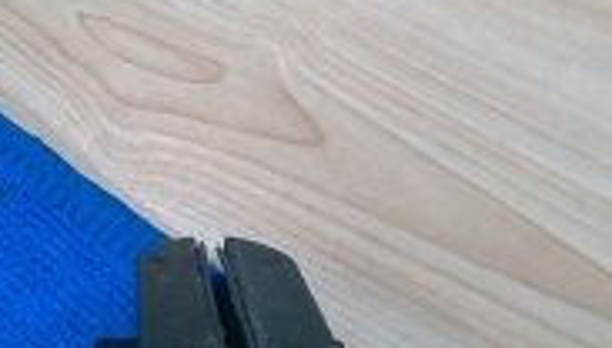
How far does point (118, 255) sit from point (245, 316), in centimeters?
Best guess: 3.3 cm.
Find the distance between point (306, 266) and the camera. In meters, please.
Around 0.133 m.
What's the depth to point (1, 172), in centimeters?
Depth: 11.6 cm.
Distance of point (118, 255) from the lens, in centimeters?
That's 10.8 cm.
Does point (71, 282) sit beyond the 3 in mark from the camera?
Yes
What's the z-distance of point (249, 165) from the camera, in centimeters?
That's 14.3 cm.
